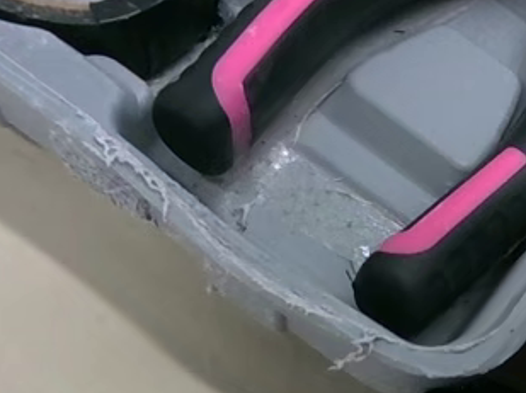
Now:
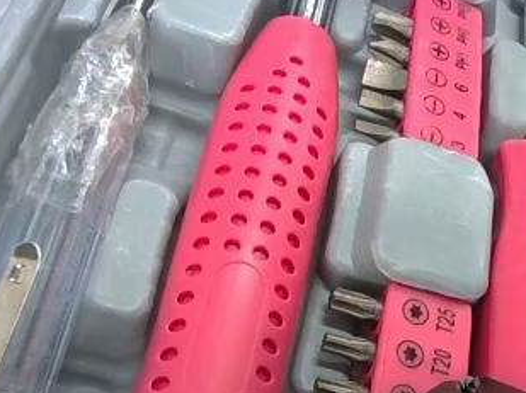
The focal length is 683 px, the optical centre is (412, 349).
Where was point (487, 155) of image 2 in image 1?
out of view
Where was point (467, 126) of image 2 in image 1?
out of view
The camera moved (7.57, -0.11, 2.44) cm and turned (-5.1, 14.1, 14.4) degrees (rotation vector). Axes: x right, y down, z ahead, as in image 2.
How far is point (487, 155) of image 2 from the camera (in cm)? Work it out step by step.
Match in image 1: out of view, so can't triangulate
Depth by eye ≈ 13.7 cm
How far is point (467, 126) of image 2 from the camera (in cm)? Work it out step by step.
Match in image 1: out of view, so can't triangulate
Depth by eye ≈ 12.9 cm
